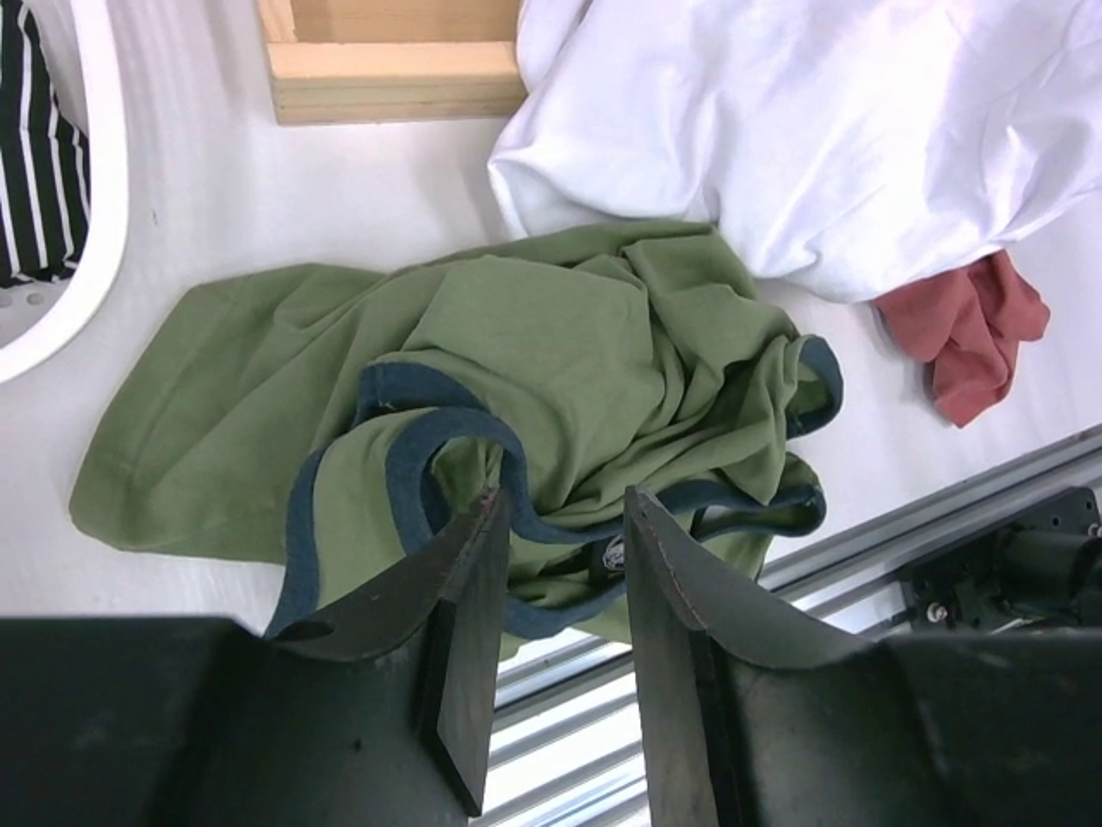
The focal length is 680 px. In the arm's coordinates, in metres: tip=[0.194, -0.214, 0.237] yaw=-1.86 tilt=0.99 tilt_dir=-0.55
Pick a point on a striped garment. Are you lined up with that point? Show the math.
Striped garment: at (43, 150)
Spot straight below the gripper: (443, 481)
Error right in the image ≈ -0.159 m
Error up in the image ≈ 0.134 m
Image right, in the arm's axes = (cos(yaw), sin(yaw)) = (cos(-1.86), sin(-1.86)) = (-0.285, -0.958)
Image up, in the arm's axes = (-sin(yaw), cos(yaw)) = (0.958, -0.285)
Move = error right × image right + error up × image up = -0.159 × (-0.285, -0.958) + 0.134 × (0.958, -0.285) = (0.174, 0.114) m
Goal = tip + move = (0.194, -0.214) + (0.174, 0.114) = (0.368, -0.100) m
Distance to move = √(0.174² + 0.114²) = 0.208 m
Lined up (within 0.02 m)? 0.208 ≥ 0.02, so no
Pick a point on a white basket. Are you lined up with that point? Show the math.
White basket: at (81, 297)
Spot straight below the gripper: (443, 481)
Error right in the image ≈ -0.133 m
Error up in the image ≈ 0.067 m
Image right, in the arm's axes = (cos(yaw), sin(yaw)) = (cos(-1.86), sin(-1.86)) = (-0.285, -0.958)
Image up, in the arm's axes = (-sin(yaw), cos(yaw)) = (0.958, -0.285)
Move = error right × image right + error up × image up = -0.133 × (-0.285, -0.958) + 0.067 × (0.958, -0.285) = (0.102, 0.108) m
Goal = tip + move = (0.194, -0.214) + (0.102, 0.108) = (0.296, -0.106) m
Distance to move = √(0.102² + 0.108²) = 0.149 m
Lined up (within 0.02 m)? 0.149 ≥ 0.02, so no
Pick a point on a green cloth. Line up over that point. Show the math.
Green cloth: at (622, 343)
Spot straight below the gripper: (443, 481)
Error right in the image ≈ 0.083 m
Error up in the image ≈ 0.064 m
Image right, in the arm's axes = (cos(yaw), sin(yaw)) = (cos(-1.86), sin(-1.86)) = (-0.285, -0.958)
Image up, in the arm's axes = (-sin(yaw), cos(yaw)) = (0.958, -0.285)
Move = error right × image right + error up × image up = 0.083 × (-0.285, -0.958) + 0.064 × (0.958, -0.285) = (0.038, -0.098) m
Goal = tip + move = (0.194, -0.214) + (0.038, -0.098) = (0.232, -0.312) m
Distance to move = √(0.038² + (-0.098)²) = 0.105 m
Lined up to begin with (within 0.02 m)? 0.105 ≥ 0.02, so no
